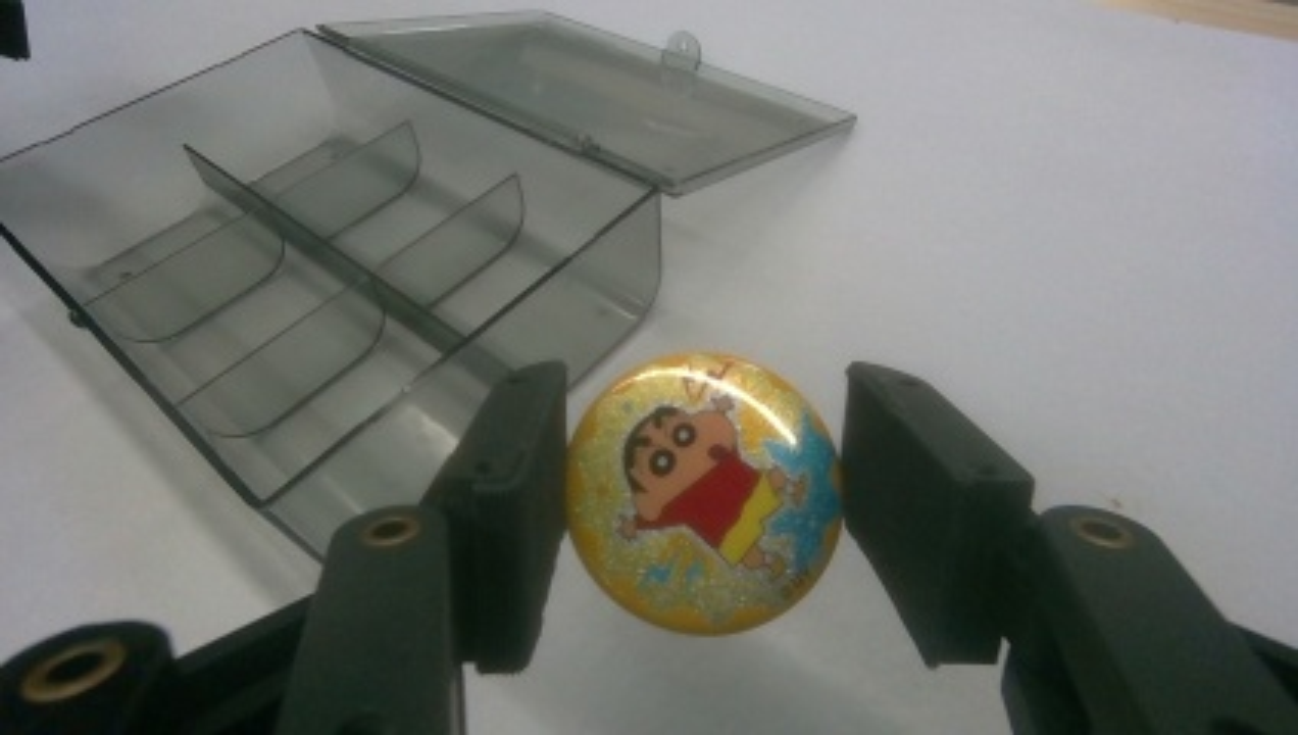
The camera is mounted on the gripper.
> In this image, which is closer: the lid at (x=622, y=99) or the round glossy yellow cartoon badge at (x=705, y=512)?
The round glossy yellow cartoon badge.
